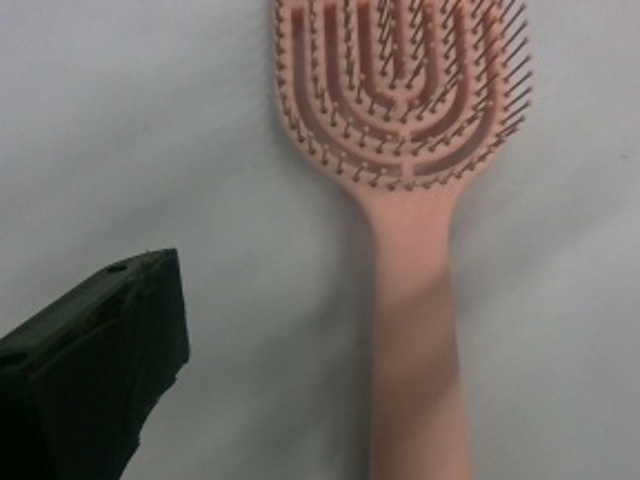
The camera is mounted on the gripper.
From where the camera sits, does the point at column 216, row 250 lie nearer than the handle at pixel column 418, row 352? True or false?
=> False.
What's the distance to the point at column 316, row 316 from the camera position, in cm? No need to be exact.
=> About 15 cm.
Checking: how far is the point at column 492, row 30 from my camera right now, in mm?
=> About 145 mm.
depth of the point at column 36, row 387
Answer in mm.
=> About 60 mm.
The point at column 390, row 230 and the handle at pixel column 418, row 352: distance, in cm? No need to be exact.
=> About 3 cm.
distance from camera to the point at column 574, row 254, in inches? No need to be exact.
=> About 6 in.
